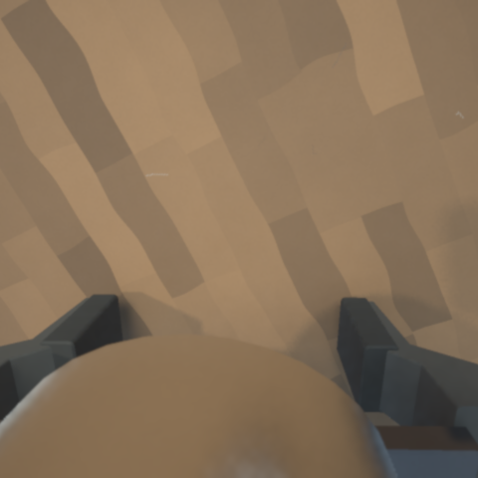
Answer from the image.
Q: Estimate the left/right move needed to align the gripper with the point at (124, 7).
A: 2.6 centimeters to the left, more or less.
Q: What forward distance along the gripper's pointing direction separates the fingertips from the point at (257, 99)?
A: Close to 0.5 centimeters.
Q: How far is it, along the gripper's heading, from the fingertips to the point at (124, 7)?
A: Approx. 0.6 centimeters.
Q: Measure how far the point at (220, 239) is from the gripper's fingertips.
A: The gap is 2.7 centimeters.
